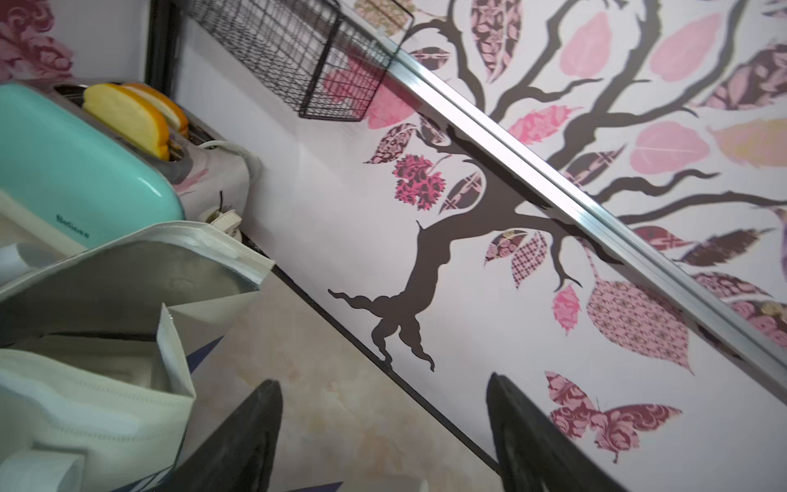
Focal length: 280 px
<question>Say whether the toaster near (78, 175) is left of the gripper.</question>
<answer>yes</answer>
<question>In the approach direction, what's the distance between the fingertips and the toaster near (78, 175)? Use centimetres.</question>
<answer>25.2 centimetres</answer>
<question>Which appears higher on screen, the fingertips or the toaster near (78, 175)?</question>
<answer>the toaster near (78, 175)</answer>
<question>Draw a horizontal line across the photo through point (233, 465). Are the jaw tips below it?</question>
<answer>no</answer>
